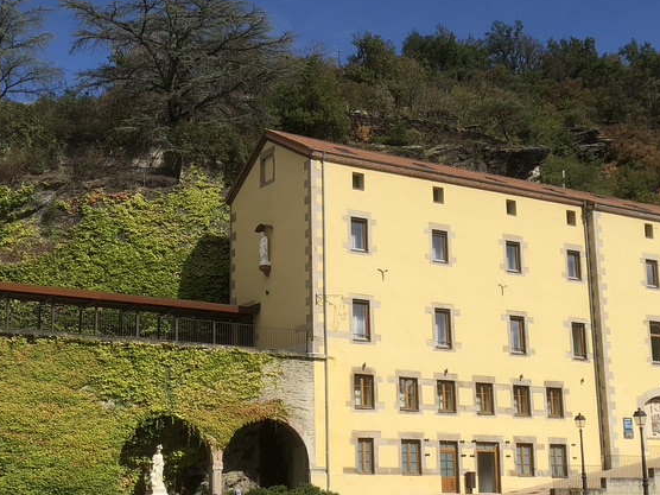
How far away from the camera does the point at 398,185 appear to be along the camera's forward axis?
120ft

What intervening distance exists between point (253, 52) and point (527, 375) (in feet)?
76.1

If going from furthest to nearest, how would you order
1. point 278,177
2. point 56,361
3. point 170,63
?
point 170,63, point 278,177, point 56,361

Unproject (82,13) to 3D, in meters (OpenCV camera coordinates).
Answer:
(-12.61, -11.88, 49.48)

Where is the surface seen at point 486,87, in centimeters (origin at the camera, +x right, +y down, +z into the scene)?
(1162, -1192, 7374)

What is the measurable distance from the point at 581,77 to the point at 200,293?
50.6 metres

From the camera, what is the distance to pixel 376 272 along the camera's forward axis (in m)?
35.2

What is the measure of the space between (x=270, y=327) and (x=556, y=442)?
1182 centimetres

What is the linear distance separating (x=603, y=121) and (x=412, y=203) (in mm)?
45054

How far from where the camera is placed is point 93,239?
40830 millimetres

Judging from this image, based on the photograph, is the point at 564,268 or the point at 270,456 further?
the point at 564,268

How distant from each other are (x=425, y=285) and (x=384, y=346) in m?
3.14

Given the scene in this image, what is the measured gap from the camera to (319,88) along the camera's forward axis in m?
53.1

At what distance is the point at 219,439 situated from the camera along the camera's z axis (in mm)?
30960

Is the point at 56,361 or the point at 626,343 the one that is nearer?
the point at 56,361

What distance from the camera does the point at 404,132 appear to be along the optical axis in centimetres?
5733

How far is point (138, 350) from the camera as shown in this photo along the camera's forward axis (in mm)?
30656

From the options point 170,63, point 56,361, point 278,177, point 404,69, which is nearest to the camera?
point 56,361

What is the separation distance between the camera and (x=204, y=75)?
159ft

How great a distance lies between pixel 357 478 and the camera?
32.1 metres

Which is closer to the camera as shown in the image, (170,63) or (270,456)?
(270,456)

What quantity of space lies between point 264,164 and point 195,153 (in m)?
6.92

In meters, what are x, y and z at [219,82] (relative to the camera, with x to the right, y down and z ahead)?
(-5.66, -8.35, 49.46)
